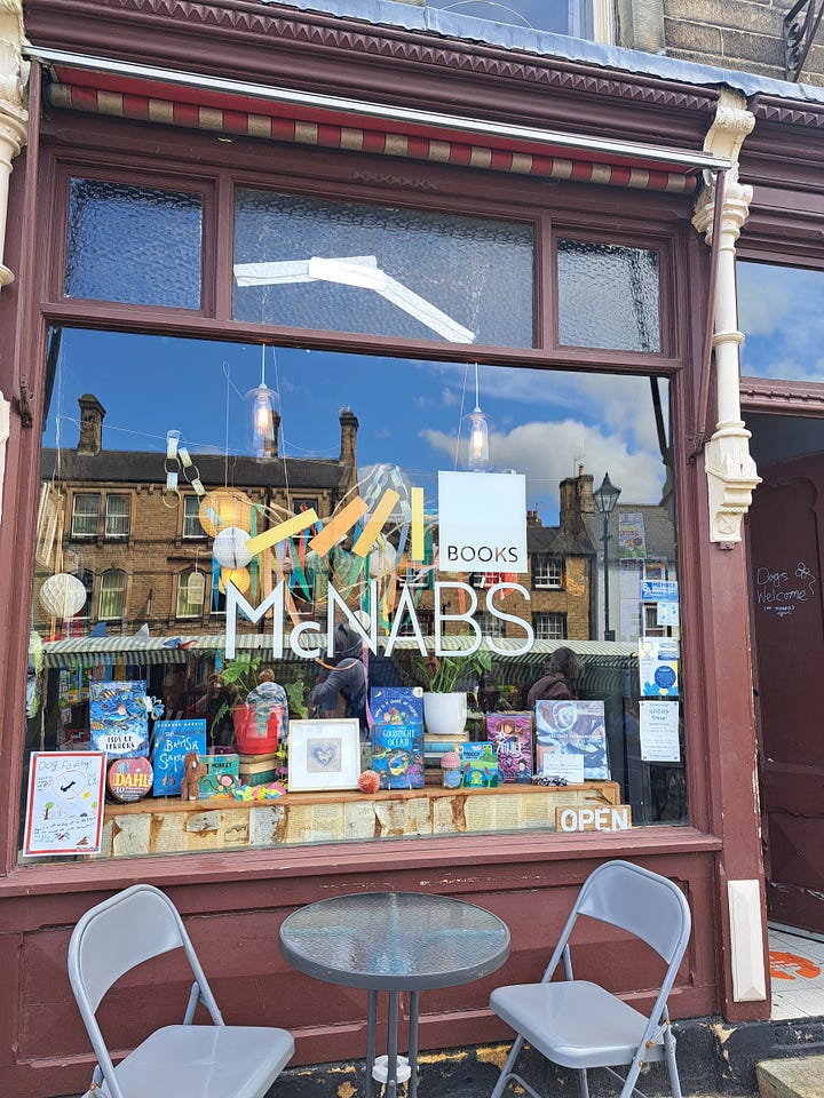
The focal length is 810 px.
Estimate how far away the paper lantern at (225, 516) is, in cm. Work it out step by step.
Endpoints: (198, 513), (251, 513)
Physical size ≈ 24.5 cm
Size in the image = 251 − 198 = 53 px
Distance from the camera = focal length × physical size / size in the image = 810 × 24.5 / 53 = 374.4 cm
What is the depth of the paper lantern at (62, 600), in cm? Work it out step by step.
Endpoints: (62, 572), (62, 621)
Physical size ≈ 20.1 cm
Size in the image = 621 − 572 = 49 px
Distance from the camera = focal length × physical size / size in the image = 810 × 20.1 / 49 = 332.3 cm
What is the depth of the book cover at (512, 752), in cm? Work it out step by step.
Endpoints: (509, 711), (510, 783)
Physical size ≈ 34.0 cm
Size in the image = √((510 − 509)² + (783 − 711)²) = 72 px
Distance from the camera = focal length × physical size / size in the image = 810 × 34.0 / 72 = 382.5 cm
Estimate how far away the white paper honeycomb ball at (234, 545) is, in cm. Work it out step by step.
Endpoints: (232, 526), (232, 569)
Physical size ≈ 19.7 cm
Size in the image = 569 − 526 = 43 px
Distance from the camera = focal length × physical size / size in the image = 810 × 19.7 / 43 = 371.1 cm
